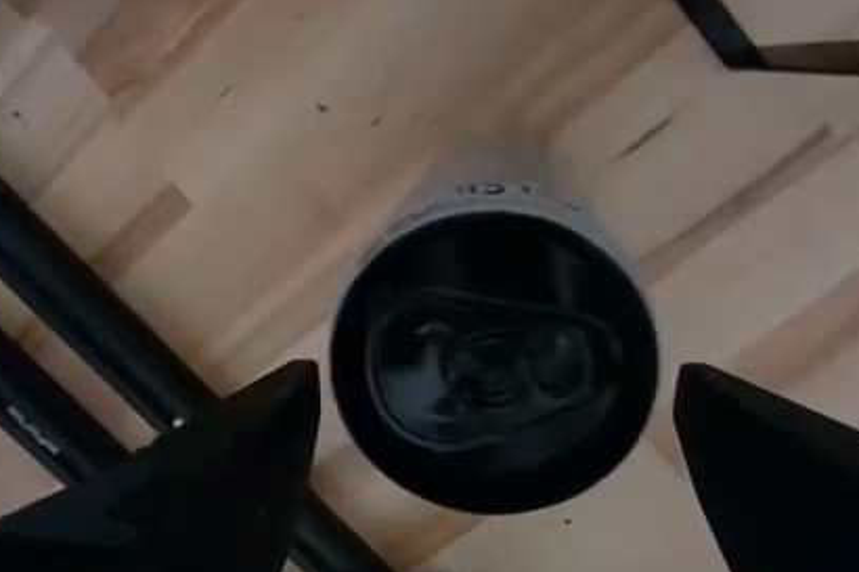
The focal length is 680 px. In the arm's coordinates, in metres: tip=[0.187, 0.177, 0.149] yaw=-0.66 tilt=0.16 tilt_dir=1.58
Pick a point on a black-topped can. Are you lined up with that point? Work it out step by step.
Black-topped can: pixel (495, 348)
Going straight down, the gripper lands at: (505, 396)
Error right in the picture ≈ -0.001 m
Error up in the picture ≈ 0.008 m
Picture right, in the arm's axes = (cos(yaw), sin(yaw)) = (cos(-0.66), sin(-0.66)) = (0.790, -0.613)
Picture up, in the arm's axes = (-sin(yaw), cos(yaw)) = (0.613, 0.790)
Move = error right × picture right + error up × picture up = -0.001 × (0.790, -0.613) + 0.008 × (0.613, 0.790) = (0.004, 0.007) m
New position = tip + move = (0.187, 0.177) + (0.004, 0.007) = (0.191, 0.184) m
Distance to move = √(0.004² + 0.007²) = 0.008 m
Lined up (within 0.02 m)? 0.008 < 0.02, so yes
